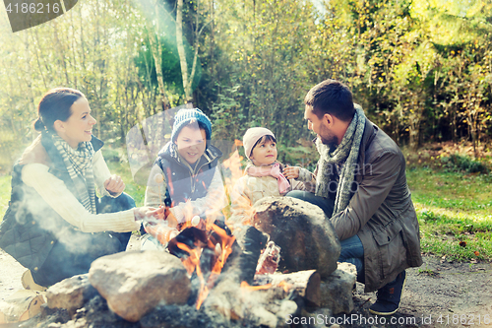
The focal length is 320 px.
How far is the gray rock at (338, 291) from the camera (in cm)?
223.8
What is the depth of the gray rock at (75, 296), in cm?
191.7
